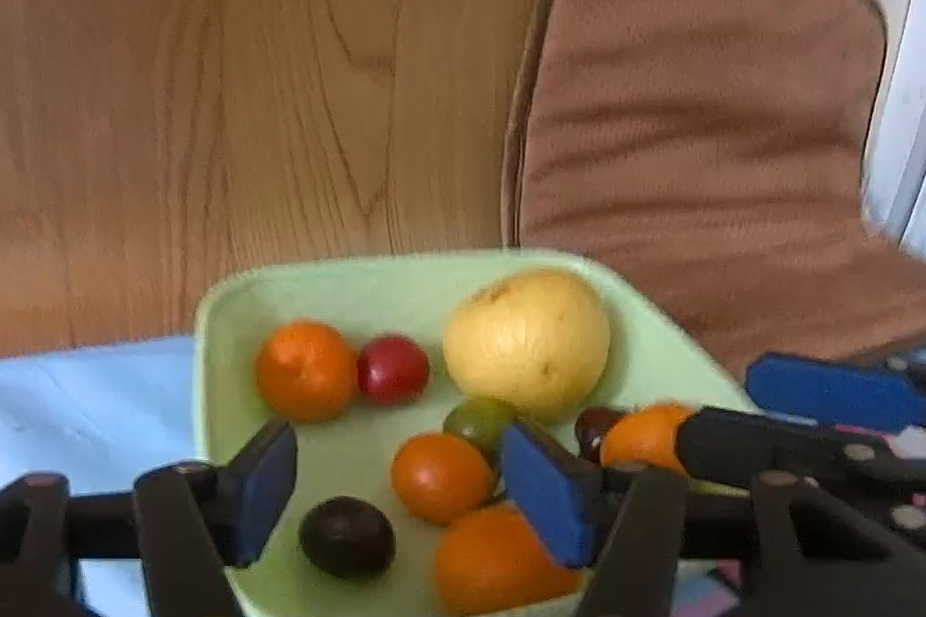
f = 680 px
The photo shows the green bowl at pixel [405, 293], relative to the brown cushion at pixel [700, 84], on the left.
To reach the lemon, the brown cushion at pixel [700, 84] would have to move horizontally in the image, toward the left.
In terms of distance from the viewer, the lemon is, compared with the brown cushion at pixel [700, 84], closer.
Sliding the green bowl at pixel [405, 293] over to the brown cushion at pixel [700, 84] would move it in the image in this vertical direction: up.
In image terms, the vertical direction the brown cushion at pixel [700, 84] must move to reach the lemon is down.
